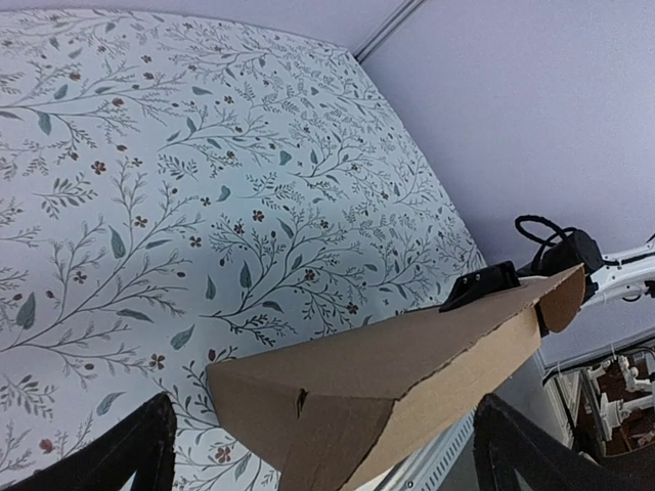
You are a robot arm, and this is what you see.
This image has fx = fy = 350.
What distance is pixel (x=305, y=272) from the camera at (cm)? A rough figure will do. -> ~43 cm
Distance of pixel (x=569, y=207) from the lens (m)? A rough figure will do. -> ~0.66 m
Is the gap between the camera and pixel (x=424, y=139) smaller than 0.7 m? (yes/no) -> no
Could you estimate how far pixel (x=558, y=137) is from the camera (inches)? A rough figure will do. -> ~25 in
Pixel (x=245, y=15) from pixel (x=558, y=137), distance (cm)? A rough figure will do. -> ~72 cm
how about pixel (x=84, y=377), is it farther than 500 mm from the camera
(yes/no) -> no
